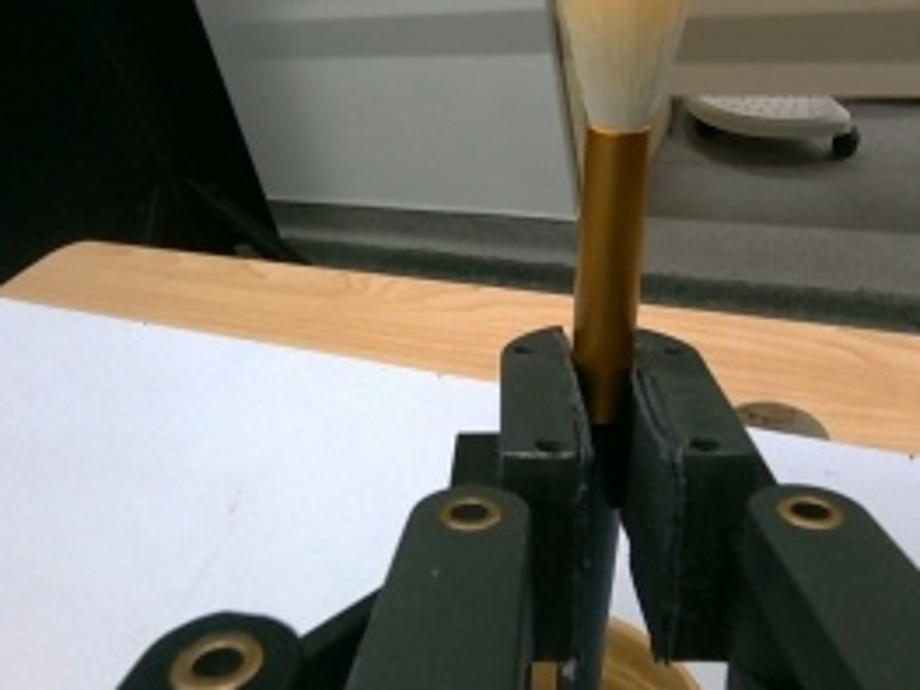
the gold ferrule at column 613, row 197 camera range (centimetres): 8.9
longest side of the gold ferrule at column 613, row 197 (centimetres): 3.6
